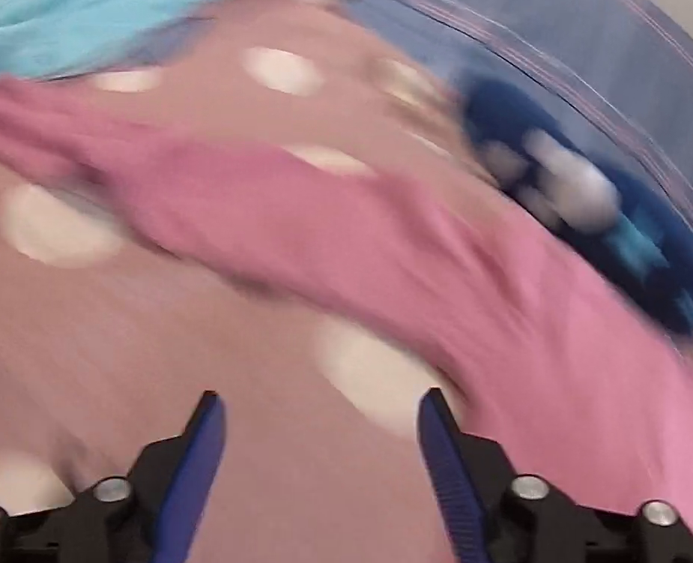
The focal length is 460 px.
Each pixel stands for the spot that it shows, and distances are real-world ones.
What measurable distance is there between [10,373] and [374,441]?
14.7cm

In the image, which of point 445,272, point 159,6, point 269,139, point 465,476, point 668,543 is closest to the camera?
point 668,543

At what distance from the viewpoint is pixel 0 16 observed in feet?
0.762

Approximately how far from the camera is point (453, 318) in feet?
0.798

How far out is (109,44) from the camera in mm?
311

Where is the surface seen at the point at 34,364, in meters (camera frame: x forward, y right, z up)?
(0.147, -0.120, -0.032)

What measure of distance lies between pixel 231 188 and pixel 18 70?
0.188 m

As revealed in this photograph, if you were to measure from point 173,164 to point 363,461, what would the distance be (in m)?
0.200

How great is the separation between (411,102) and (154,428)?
0.487 metres

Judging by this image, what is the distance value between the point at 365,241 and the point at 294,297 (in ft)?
0.218

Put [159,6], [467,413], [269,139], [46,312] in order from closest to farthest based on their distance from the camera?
[46,312] → [467,413] → [269,139] → [159,6]

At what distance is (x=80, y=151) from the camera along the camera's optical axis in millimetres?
228

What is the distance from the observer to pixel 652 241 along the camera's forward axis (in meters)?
0.375

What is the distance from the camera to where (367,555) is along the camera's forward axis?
14.4 centimetres

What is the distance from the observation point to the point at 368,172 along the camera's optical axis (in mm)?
331

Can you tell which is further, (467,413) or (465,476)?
(467,413)

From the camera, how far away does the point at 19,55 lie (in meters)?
0.243

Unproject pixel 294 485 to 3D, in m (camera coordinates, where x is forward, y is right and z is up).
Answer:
(0.154, -0.018, -0.073)

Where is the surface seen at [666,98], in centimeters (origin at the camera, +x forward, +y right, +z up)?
(82.9, 75.4, 42.5)

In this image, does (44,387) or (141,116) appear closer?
(44,387)

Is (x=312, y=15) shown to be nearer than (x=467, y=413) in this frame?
No

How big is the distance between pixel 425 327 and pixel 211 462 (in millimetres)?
151

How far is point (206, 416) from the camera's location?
10.2 cm
